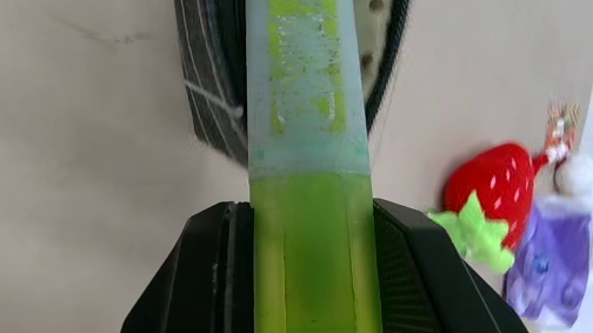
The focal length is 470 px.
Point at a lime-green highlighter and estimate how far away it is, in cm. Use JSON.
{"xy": [312, 197], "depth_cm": 9.0}
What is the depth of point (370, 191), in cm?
9.3
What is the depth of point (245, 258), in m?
0.077
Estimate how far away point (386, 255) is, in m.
0.084
